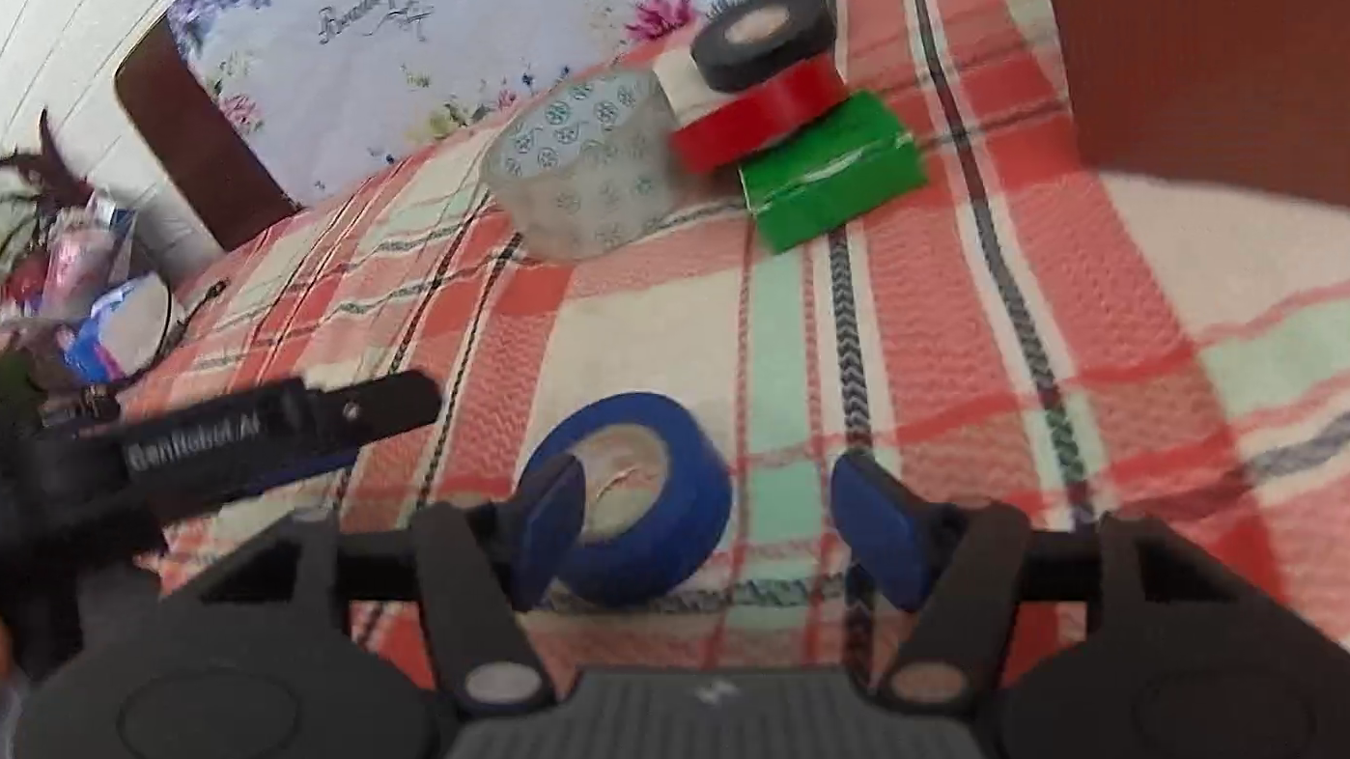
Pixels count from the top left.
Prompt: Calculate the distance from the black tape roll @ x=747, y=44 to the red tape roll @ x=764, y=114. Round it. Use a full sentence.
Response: The black tape roll @ x=747, y=44 and the red tape roll @ x=764, y=114 sit about 11 cm from each other.

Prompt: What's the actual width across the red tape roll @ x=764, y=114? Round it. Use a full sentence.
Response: The real width of the red tape roll @ x=764, y=114 is roughly 2 cm.

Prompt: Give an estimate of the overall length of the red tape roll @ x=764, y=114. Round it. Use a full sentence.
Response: The actual length of the red tape roll @ x=764, y=114 is close to 7 cm.

